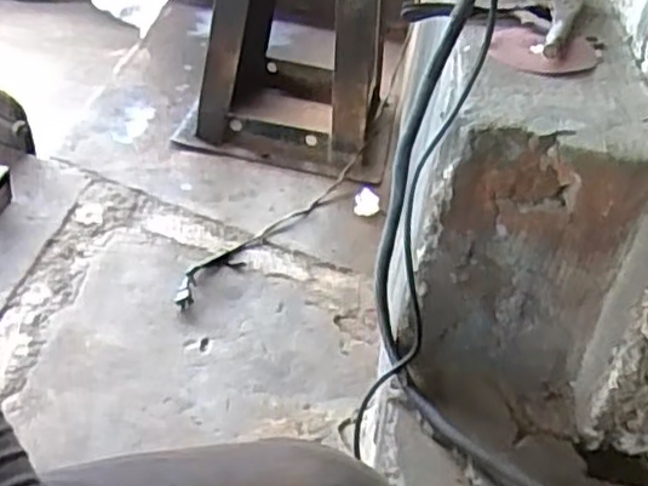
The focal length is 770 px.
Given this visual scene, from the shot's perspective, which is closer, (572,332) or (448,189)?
(448,189)

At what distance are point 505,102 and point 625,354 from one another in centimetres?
25.4

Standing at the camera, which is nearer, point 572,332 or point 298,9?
point 572,332

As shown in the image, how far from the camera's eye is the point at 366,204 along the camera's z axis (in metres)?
1.43

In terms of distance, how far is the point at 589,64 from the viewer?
0.76 m

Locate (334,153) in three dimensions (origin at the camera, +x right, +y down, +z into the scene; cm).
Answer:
(2.1, -18.2, 154.8)

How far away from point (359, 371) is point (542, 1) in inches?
21.71

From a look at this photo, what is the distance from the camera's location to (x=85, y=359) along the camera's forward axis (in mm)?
1071

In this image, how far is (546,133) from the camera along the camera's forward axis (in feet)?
2.19

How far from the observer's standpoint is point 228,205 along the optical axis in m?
1.40

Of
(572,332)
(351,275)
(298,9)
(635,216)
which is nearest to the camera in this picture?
(635,216)

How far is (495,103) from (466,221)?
0.360ft

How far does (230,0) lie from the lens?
1354 mm

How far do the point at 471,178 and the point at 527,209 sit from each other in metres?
0.06

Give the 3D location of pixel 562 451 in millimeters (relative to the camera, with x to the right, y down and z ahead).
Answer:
(227, 197, 747)

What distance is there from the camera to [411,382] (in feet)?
2.61

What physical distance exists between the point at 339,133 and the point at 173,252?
454mm

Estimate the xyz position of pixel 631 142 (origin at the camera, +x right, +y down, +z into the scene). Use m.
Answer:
(0.261, -0.086, 0.657)

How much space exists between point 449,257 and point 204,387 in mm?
464

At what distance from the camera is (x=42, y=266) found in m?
1.23

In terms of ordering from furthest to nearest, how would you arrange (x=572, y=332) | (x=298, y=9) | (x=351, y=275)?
(x=298, y=9), (x=351, y=275), (x=572, y=332)

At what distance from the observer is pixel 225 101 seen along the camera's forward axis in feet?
4.90
